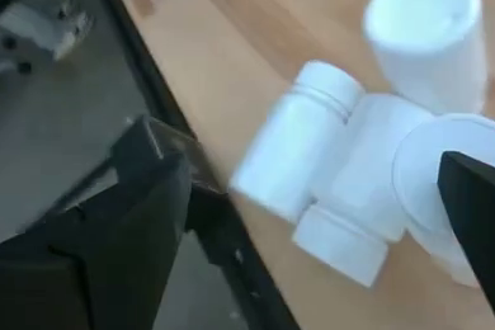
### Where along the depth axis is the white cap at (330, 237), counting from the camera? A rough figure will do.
Approximately 6 in

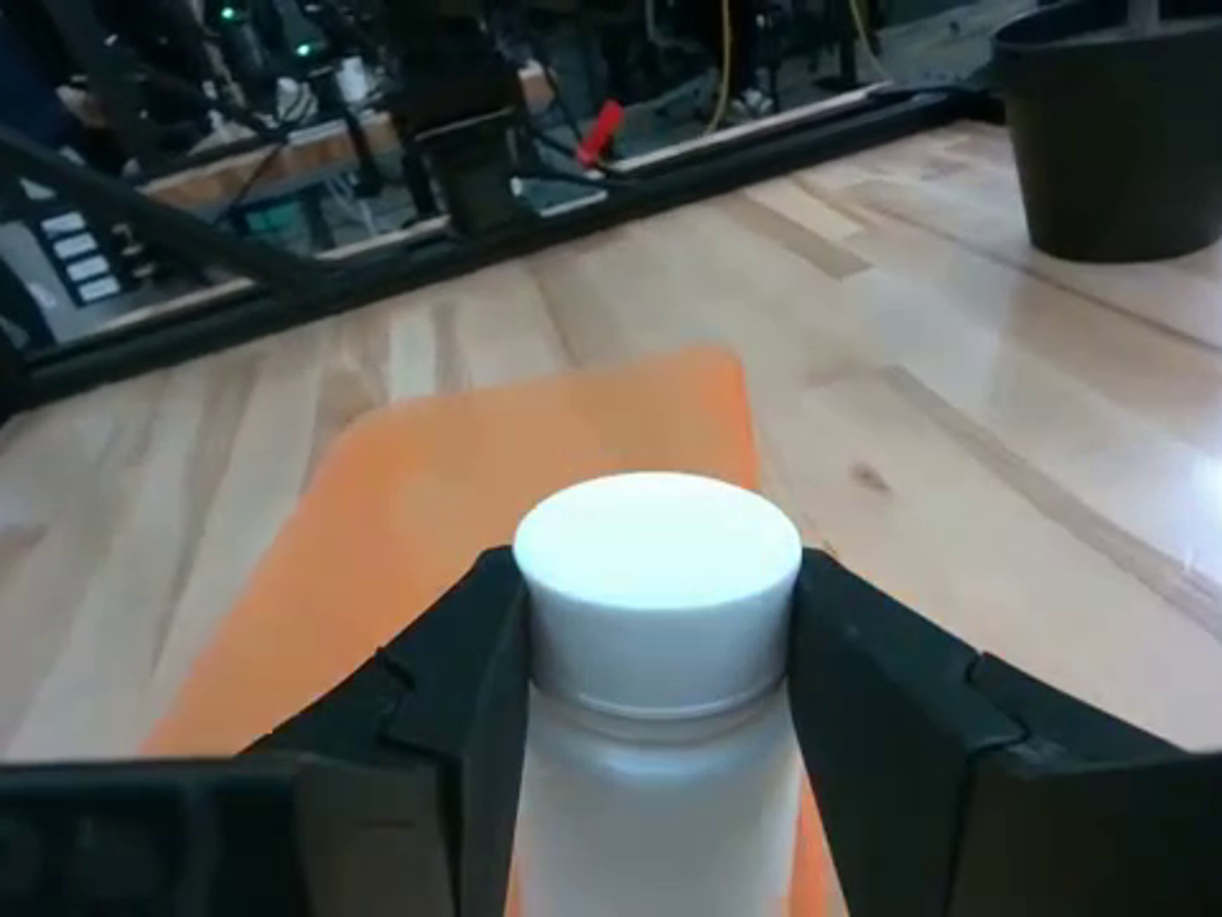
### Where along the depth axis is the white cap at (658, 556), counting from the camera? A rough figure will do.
Approximately 4 in

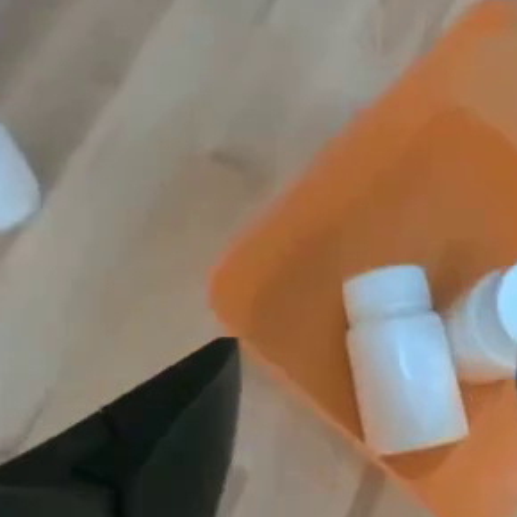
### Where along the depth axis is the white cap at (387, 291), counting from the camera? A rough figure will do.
Approximately 9 in

